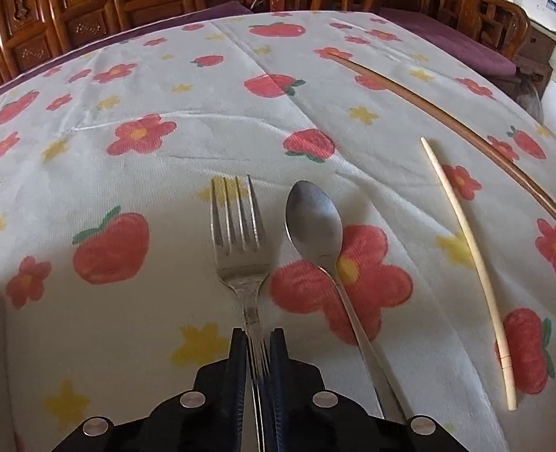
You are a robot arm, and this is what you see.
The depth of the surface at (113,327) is 5.1 in.
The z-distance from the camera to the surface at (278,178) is 7.5 in.
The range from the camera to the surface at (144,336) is 5.0 in.
